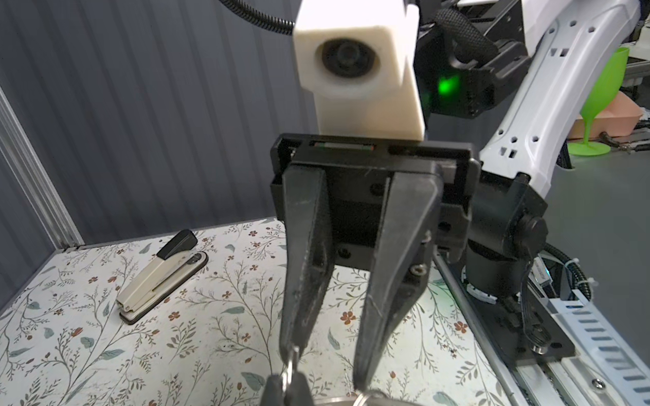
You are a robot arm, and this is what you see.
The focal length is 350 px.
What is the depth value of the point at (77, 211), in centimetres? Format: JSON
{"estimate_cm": 70.7}
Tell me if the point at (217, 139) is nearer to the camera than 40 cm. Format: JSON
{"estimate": false}
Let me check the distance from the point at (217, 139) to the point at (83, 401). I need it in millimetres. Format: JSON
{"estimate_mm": 442}
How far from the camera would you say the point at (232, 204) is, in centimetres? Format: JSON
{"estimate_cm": 73.0}
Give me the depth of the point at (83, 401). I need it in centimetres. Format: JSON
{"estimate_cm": 38.5}
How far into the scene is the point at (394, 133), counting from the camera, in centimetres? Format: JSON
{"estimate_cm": 17.6}
